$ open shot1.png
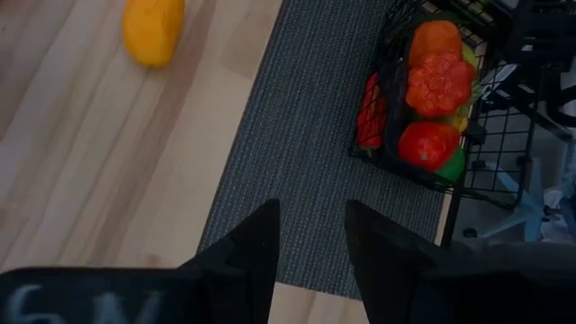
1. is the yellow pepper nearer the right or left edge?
left
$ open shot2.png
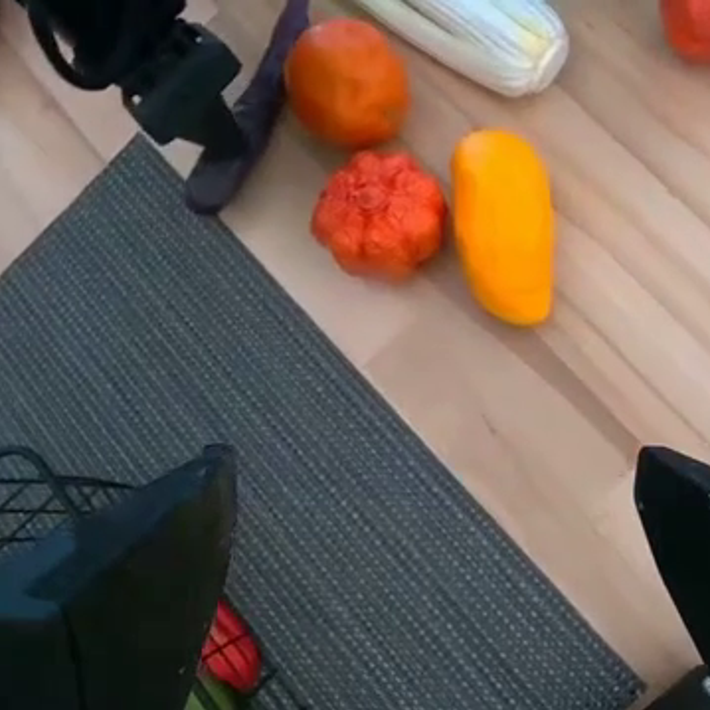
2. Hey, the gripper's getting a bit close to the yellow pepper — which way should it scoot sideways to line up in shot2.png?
right
